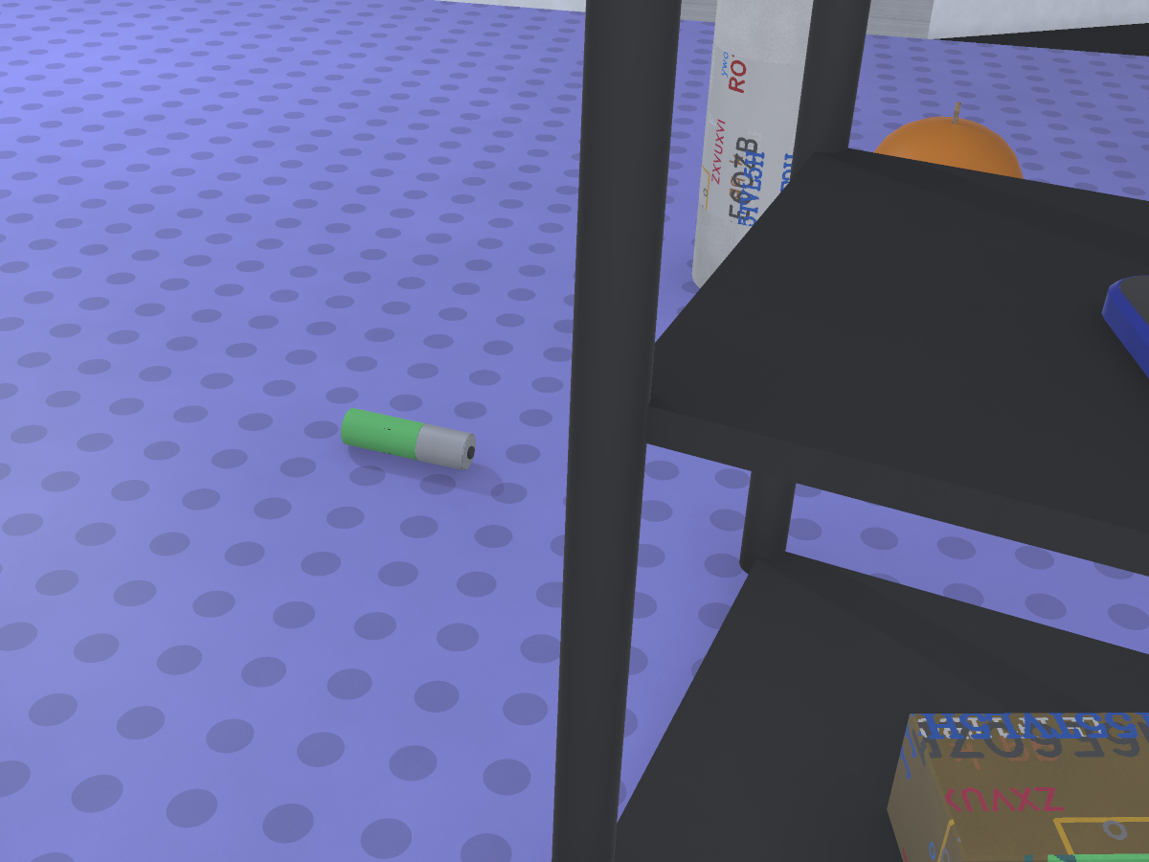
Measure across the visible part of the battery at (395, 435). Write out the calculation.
Real size ≈ 5.2 cm
Edges: (341, 424), (474, 453)
Size in the image = √((474 - 341)² + (453 - 424)²) = 136 px
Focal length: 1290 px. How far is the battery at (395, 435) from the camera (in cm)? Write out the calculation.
Distance = focal length × real size / size in the image = 1290 × 5.2 / 136 = 49.3 cm
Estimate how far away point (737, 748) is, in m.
0.362
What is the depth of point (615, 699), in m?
0.277
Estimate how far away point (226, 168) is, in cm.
73.7
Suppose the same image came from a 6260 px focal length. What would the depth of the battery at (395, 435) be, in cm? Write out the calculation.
Distance = focal length × real size / size in the image = 6260 × 5.2 / 136 = 239.4 cm
